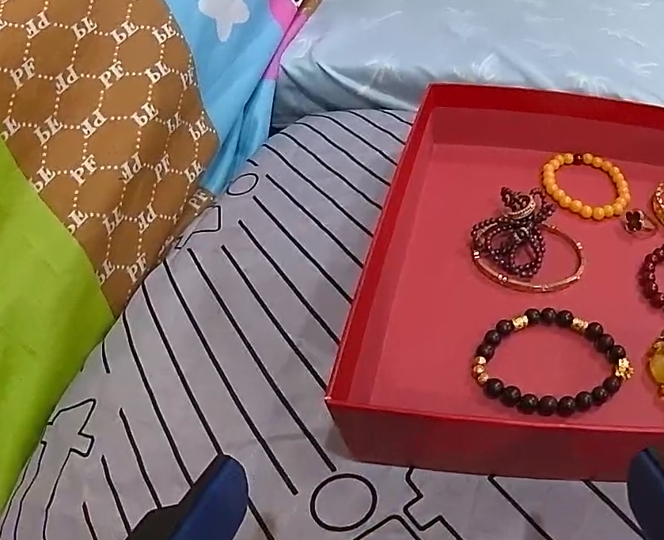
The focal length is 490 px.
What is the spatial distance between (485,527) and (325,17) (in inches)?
19.47

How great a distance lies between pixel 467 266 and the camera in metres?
0.25

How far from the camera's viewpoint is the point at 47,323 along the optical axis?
0.23 metres

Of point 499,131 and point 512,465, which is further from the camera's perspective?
point 499,131

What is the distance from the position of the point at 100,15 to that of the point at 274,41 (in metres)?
0.18

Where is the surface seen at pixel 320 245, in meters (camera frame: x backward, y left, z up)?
(-0.281, 0.007, 0.014)

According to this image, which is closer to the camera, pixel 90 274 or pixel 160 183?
pixel 90 274

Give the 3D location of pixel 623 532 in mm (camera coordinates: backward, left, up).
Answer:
(-138, -105, -98)

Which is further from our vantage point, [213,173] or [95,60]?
[213,173]

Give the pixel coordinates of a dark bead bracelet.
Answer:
[550,360]

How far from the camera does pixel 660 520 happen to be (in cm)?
7.4

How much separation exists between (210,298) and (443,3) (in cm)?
41.6

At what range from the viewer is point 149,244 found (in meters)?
0.30

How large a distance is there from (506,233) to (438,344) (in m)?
0.08

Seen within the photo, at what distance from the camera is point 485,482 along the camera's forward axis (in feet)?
0.55

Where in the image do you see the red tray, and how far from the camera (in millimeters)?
(608, 454), 135 millimeters

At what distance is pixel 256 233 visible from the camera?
0.983 ft

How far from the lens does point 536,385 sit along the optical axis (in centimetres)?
19.0

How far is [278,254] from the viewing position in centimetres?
28.2
